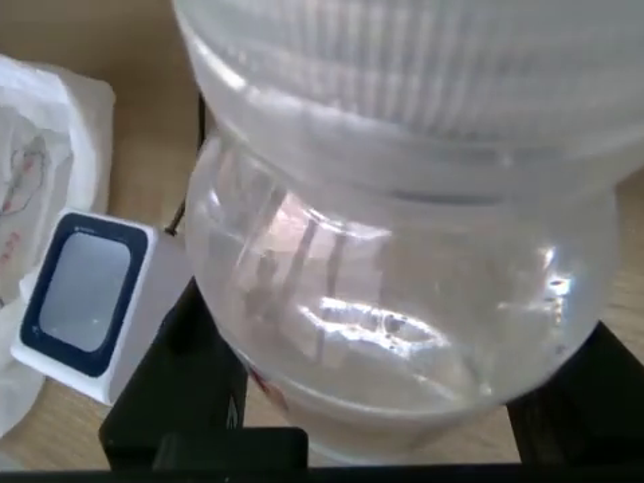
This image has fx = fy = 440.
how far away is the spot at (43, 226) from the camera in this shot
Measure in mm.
396 mm
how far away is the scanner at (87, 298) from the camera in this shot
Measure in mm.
263 mm
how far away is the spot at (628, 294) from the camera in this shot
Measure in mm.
221 mm
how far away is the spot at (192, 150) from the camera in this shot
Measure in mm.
372 mm
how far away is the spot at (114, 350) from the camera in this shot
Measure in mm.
244 mm
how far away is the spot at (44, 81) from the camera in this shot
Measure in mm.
372 mm
